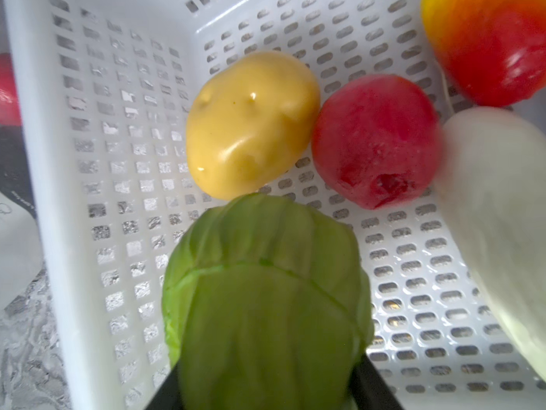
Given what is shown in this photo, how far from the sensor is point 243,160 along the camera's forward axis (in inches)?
5.39

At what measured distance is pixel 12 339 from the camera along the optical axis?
315 mm

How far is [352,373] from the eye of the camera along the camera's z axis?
0.070 meters

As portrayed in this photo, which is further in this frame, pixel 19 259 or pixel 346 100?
pixel 19 259

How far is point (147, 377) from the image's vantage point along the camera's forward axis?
13.1cm

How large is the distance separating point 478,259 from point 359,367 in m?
0.084

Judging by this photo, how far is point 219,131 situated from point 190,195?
0.054 meters

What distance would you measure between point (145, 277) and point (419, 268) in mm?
156

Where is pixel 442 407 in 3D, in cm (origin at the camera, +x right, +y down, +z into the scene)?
(9.6, 10.7, 15.2)

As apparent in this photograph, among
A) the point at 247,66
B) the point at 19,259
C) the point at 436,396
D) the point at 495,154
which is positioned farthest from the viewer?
the point at 19,259

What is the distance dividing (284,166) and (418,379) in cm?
14.2

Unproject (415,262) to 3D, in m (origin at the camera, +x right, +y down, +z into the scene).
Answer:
(0.086, 0.032, 0.158)

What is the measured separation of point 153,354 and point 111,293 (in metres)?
0.037

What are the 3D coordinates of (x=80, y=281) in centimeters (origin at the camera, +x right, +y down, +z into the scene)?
(-8.6, 3.2, 11.8)

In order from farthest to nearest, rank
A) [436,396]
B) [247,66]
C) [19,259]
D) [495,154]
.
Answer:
1. [19,259]
2. [436,396]
3. [247,66]
4. [495,154]

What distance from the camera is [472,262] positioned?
0.388ft

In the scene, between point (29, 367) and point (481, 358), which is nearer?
point (481, 358)

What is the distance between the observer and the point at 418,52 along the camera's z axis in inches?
5.85

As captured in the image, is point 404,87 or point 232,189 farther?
point 232,189

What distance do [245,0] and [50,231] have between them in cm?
18.0

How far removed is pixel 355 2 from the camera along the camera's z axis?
0.522 feet

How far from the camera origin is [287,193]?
18.2 centimetres

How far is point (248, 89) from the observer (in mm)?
131
